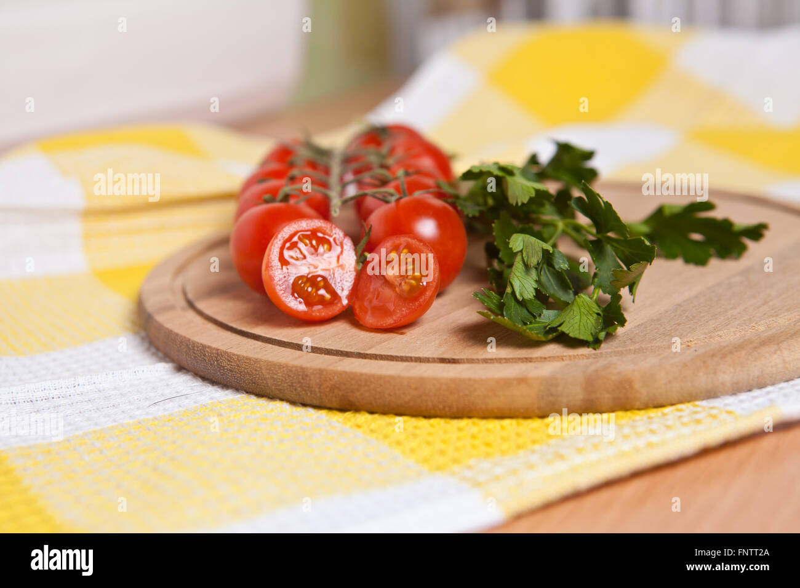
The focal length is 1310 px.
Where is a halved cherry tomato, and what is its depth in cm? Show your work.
Position in the image: (309, 269)
Edge pixels: (306, 218), (314, 320)
Apparent span = √((314 - 306)² + (320 - 218)²) = 102 px
Physical span ≈ 3.1 cm
Distance from the camera = focal length · physical span / apparent span = 1310 · 3.1 / 102 = 39.8 cm
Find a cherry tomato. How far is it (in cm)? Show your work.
Position in the image: (424, 229)
Edge pixels: (378, 208), (466, 250)
Apparent span = √((466 - 378)² + (250 - 208)²) = 98 px
Physical span ≈ 3.1 cm
Distance from the camera = focal length · physical span / apparent span = 1310 · 3.1 / 98 = 41.4 cm
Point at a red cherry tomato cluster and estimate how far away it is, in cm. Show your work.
Position in the image: (325, 253)
Edge pixels: (231, 237), (461, 221)
Apparent span = √((461 - 231)² + (237 - 221)²) = 231 px
Physical span ≈ 7.4 cm
Distance from the camera = focal length · physical span / apparent span = 1310 · 7.4 / 231 = 42.0 cm
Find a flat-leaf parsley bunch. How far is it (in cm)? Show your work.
Position in the image: (607, 241)
Edge pixels: (468, 224), (759, 238)
Apparent span = √((759 - 468)² + (238 - 224)²) = 291 px
Physical span ≈ 9.2 cm
Distance from the camera = focal length · physical span / apparent span = 1310 · 9.2 / 291 = 41.4 cm
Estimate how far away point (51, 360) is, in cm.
42.8
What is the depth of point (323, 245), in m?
0.41
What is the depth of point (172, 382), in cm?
40.5
